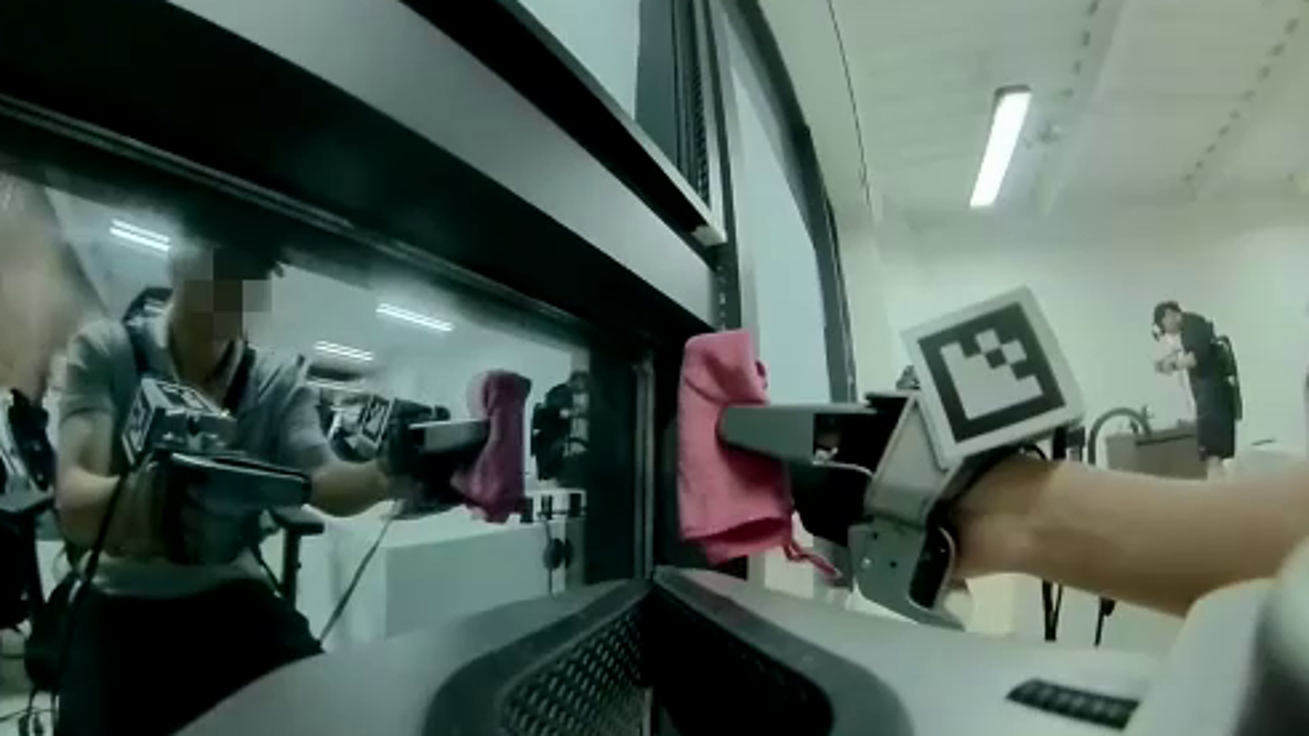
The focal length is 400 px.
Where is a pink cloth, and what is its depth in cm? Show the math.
Position in the image: (734, 497)
Opposite edges: (690, 342), (754, 554)
Size in the image = √((754 - 690)² + (554 - 342)²) = 221 px
Physical size ≈ 15.0 cm
Distance = focal length × physical size / size in the image = 400 × 15.0 / 221 = 27.1 cm
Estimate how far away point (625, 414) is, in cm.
38.7
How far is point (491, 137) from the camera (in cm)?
15.8
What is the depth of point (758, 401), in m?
0.259
